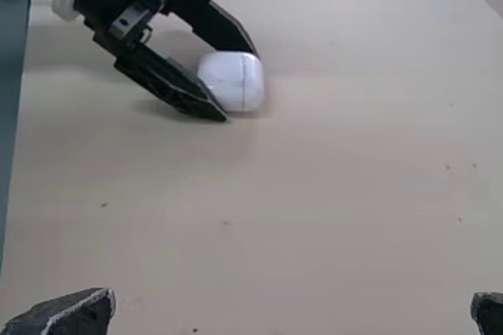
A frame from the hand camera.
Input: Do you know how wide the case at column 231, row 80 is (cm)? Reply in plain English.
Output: Measured across, the case at column 231, row 80 comes to 4 centimetres.
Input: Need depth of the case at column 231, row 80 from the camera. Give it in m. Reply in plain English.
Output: Relative to the camera, the case at column 231, row 80 sits at a depth of 0.35 metres.
